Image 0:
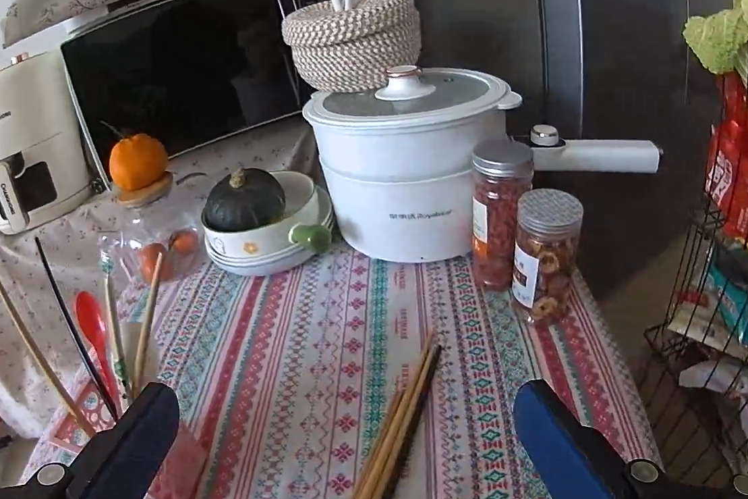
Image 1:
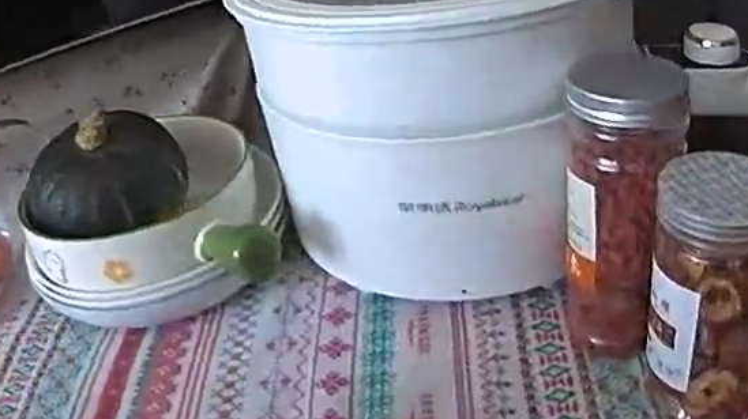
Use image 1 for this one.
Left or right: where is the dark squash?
Left

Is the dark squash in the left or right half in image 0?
Left

